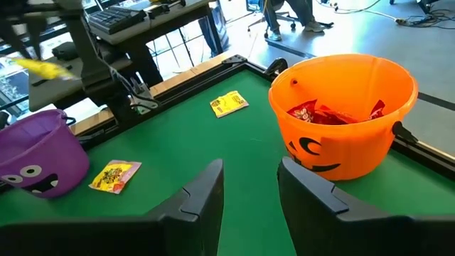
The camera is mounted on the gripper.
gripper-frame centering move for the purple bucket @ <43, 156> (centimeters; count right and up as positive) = -34.0, -13.1
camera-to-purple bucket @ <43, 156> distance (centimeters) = 40.0
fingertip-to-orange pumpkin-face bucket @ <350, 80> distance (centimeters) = 33.2
